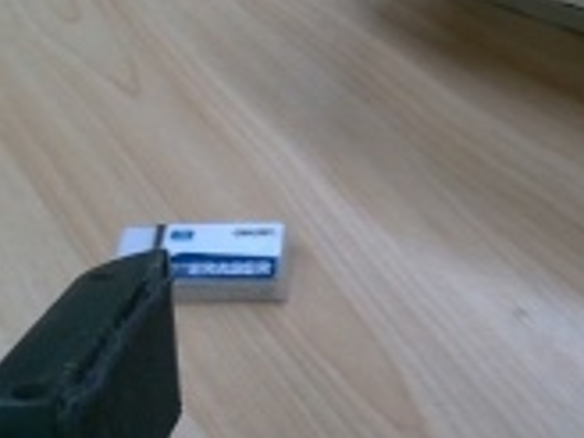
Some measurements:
Locate an eraser with one point. Not visible? Then just say 'none'.

(x=204, y=258)

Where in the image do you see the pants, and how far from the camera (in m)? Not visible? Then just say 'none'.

none

